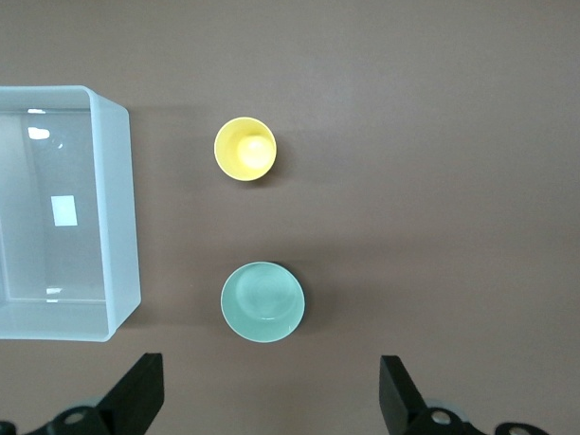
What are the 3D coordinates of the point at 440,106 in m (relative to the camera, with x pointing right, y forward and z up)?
(0.210, 0.508, 0.155)

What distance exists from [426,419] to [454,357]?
53.2cm

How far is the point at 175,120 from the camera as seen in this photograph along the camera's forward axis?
1.756 feet

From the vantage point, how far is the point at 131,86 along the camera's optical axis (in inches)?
20.95

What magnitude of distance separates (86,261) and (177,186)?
19.2 cm

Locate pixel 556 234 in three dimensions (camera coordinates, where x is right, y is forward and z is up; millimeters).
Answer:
(389, 523, -25)

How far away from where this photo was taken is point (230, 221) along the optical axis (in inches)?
21.74

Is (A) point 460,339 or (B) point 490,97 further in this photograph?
(A) point 460,339

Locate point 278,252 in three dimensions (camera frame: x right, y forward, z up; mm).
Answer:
(-18, 554, -53)

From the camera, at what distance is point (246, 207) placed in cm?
54.7

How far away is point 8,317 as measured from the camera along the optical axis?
546mm

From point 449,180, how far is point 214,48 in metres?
0.382

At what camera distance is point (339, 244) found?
1.792ft

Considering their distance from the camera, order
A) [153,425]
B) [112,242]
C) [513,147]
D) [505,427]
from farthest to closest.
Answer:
1. [153,425]
2. [513,147]
3. [112,242]
4. [505,427]

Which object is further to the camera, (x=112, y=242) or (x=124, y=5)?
(x=124, y=5)

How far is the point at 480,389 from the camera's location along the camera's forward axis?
565 mm

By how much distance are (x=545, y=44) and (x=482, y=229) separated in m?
0.263

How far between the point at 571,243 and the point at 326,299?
36.9 centimetres

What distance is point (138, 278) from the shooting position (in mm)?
575

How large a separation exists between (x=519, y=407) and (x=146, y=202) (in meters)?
0.664

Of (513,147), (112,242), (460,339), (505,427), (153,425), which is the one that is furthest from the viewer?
(153,425)

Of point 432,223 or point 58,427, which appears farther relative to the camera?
point 432,223

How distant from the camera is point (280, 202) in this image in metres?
0.543
